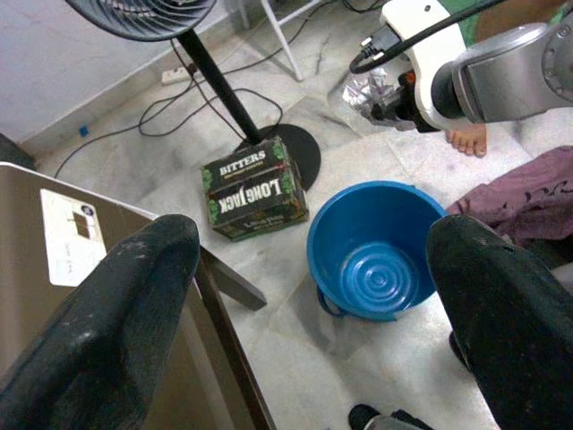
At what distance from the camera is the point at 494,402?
0.239 ft

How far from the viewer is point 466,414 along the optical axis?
2.369 feet

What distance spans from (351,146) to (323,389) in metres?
0.64

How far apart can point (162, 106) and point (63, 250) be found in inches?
44.00

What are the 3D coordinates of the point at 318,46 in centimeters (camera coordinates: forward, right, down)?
(124.2, 10.1, -58.6)

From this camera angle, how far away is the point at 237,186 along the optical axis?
35.50 inches

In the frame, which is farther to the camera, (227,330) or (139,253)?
(227,330)

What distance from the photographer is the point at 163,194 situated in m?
1.11

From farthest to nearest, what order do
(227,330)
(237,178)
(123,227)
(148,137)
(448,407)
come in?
(148,137) → (237,178) → (448,407) → (227,330) → (123,227)

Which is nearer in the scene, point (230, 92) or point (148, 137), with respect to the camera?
point (230, 92)

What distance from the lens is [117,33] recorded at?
51.5cm

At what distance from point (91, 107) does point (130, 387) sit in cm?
144.3

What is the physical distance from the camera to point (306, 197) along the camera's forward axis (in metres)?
1.00

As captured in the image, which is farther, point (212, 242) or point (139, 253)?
point (212, 242)

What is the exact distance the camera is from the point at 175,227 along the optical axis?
0.279 feet

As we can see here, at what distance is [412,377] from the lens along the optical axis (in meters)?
0.77

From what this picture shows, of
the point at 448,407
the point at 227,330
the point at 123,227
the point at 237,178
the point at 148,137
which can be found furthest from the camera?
the point at 148,137

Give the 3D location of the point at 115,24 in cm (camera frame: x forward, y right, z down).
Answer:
(50.7, -24.2, -27.0)

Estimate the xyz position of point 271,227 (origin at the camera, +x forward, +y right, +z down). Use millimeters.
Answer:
(961, -45, 28)

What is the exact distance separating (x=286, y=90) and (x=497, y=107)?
100.2 centimetres

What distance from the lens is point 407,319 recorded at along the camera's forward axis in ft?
2.70

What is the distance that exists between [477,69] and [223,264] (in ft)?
1.85
